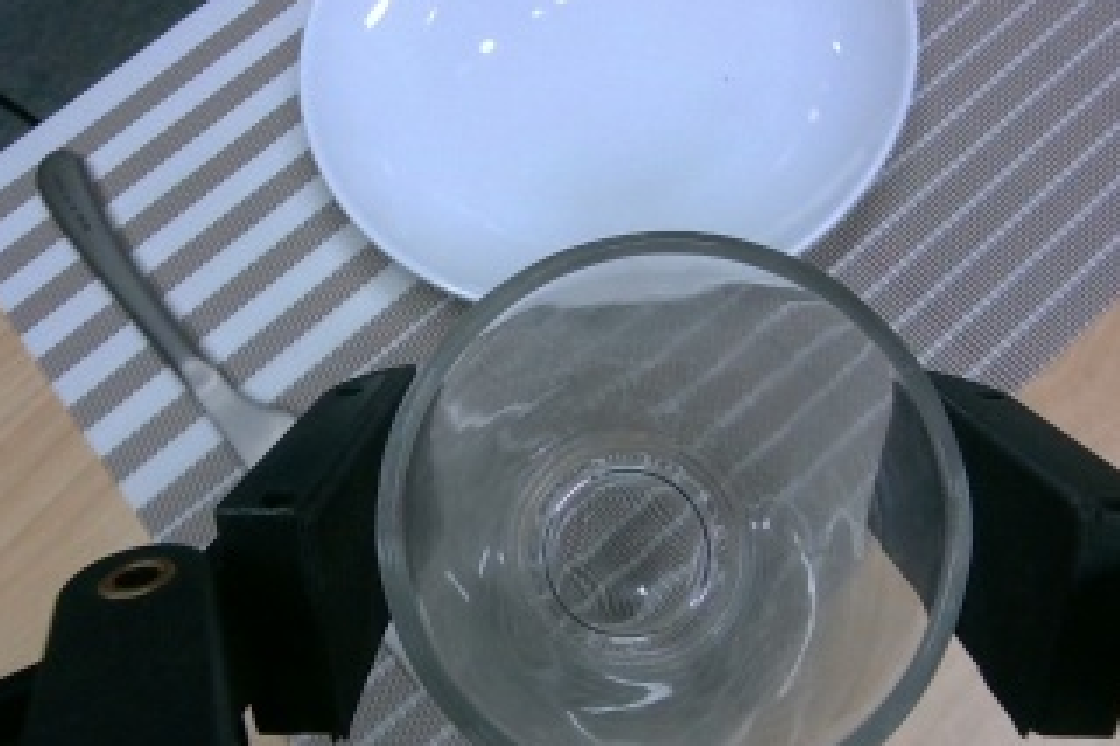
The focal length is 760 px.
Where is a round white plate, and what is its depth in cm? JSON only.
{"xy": [547, 113], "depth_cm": 25.8}
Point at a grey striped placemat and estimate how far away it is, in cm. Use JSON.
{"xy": [1114, 89], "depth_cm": 24.5}
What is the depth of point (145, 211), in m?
0.268
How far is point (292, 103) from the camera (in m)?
0.273
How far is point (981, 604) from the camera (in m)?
0.086
